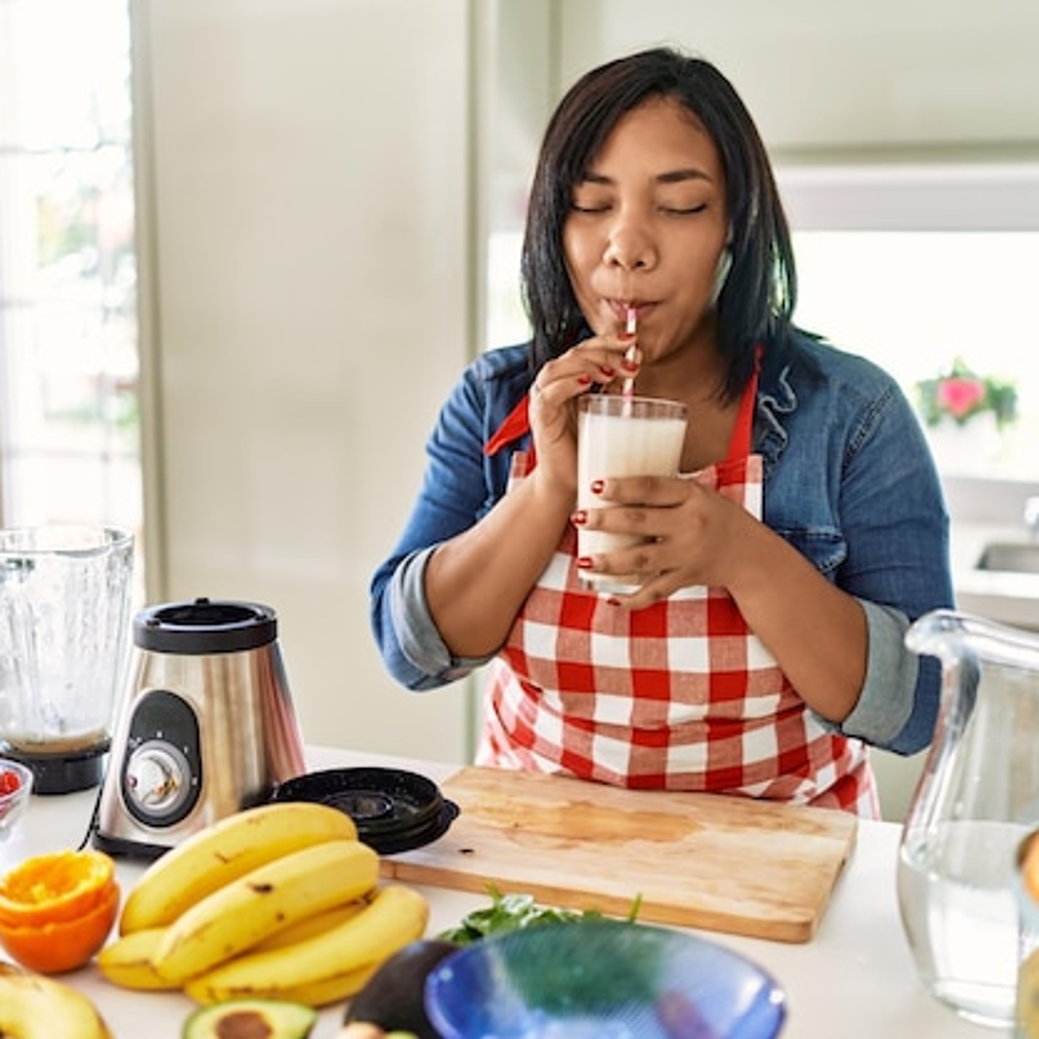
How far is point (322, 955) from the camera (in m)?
0.854
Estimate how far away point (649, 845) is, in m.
1.092
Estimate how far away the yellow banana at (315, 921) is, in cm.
89.2
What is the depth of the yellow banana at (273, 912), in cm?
86.1
